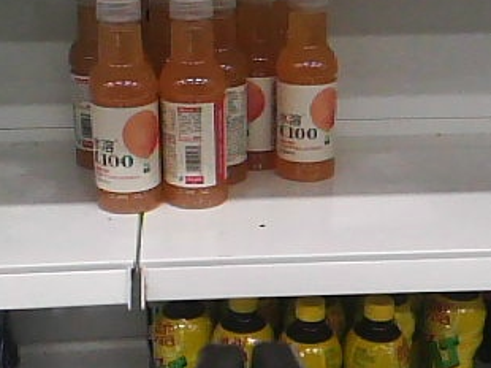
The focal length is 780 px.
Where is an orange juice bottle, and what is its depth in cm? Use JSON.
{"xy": [306, 64], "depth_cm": 79.5}
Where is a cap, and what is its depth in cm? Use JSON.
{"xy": [187, 7], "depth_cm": 70.6}
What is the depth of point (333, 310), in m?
0.800
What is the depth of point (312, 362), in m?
0.779
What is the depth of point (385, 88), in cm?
97.3
